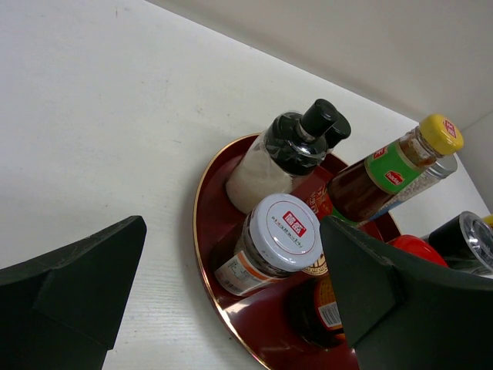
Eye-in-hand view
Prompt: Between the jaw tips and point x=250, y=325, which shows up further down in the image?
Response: point x=250, y=325

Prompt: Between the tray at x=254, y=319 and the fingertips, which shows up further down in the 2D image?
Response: the tray at x=254, y=319

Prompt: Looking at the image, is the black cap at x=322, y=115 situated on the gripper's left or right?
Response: right

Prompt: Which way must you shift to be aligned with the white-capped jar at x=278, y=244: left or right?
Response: right

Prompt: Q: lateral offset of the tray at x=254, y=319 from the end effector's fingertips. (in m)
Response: right 0.018 metres

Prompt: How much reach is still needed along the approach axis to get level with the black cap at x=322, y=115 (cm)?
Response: about 11.8 centimetres

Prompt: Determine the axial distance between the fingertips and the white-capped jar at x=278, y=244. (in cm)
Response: about 2.4 centimetres

